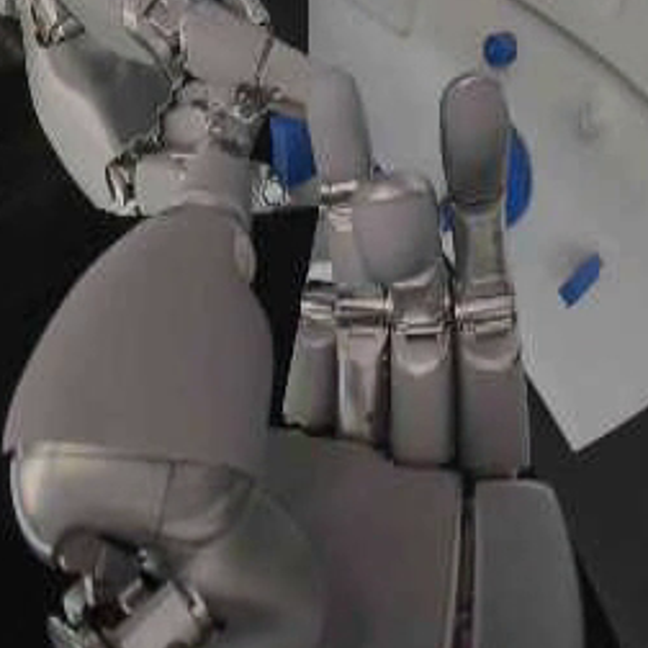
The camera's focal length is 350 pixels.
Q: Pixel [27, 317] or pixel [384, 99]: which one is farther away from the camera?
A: pixel [27, 317]
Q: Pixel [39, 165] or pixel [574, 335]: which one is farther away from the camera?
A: pixel [39, 165]
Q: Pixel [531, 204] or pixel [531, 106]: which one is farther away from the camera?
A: pixel [531, 204]
